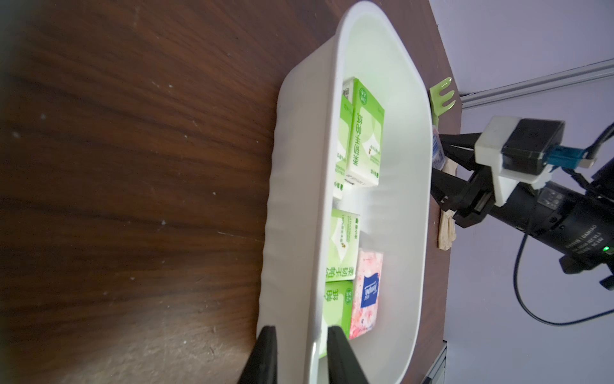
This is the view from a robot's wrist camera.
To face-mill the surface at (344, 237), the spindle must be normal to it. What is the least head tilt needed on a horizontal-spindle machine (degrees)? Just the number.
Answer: 88
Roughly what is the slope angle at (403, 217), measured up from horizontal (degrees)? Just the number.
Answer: 73
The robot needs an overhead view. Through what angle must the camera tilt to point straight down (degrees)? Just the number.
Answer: 47
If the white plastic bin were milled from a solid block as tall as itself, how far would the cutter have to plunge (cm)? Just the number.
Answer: 5.8
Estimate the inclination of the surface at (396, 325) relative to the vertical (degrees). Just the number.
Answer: 11
